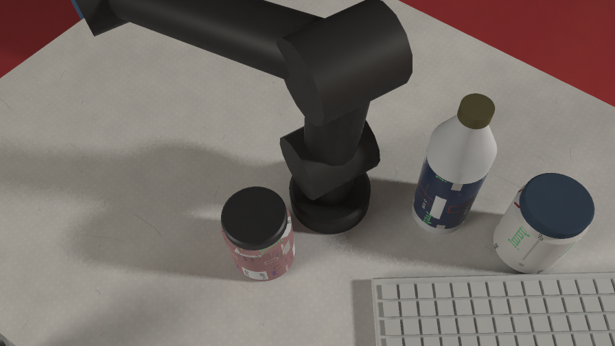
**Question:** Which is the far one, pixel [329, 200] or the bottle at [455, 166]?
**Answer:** The farther one is pixel [329, 200].

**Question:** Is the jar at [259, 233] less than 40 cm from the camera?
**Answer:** Nope

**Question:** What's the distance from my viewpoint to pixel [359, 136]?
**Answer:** It's 49.2 cm away.

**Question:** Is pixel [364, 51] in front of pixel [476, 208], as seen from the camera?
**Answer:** Yep

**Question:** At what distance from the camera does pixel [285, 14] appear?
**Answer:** Somewhere near 41.4 cm.

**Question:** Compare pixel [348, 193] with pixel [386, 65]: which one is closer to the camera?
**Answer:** Pixel [386, 65].

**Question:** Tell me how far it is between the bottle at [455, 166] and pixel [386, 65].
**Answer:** Looks like 15.6 cm.

